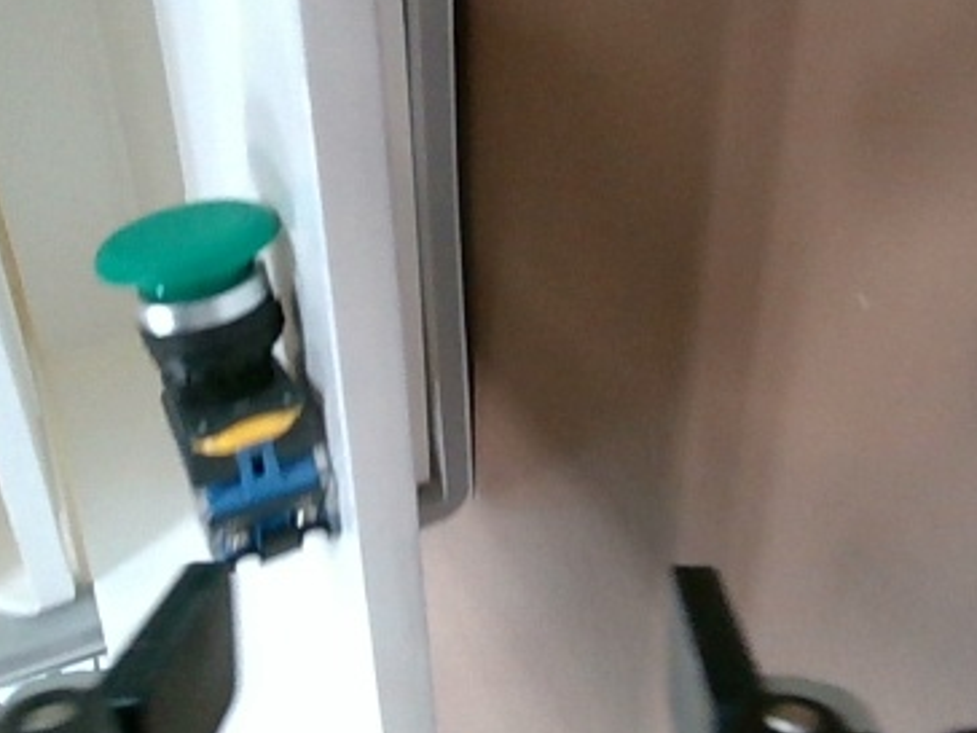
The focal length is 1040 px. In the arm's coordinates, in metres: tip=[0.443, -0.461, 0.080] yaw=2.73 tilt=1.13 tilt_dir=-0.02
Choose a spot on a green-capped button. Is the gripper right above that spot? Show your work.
Green-capped button: at (186, 253)
Where the gripper would land: (859, 482)
Error right in the picture ≈ -0.075 m
Error up in the picture ≈ 0.042 m
Picture right, in the arm's axes = (cos(yaw), sin(yaw)) = (cos(2.73), sin(2.73)) = (-0.916, 0.400)
Picture up, in the arm's axes = (-sin(yaw), cos(yaw)) = (-0.400, -0.916)
Move = error right × picture right + error up × picture up = -0.075 × (-0.916, 0.400) + 0.042 × (-0.400, -0.916) = (0.052, -0.068) m
Goal = tip + move = (0.443, -0.461) + (0.052, -0.068) = (0.495, -0.529) m
Length of the move = √(0.052² + (-0.068)²) = 0.086 m
Lined up (within 0.02 m)? 0.086 ≥ 0.02, so no
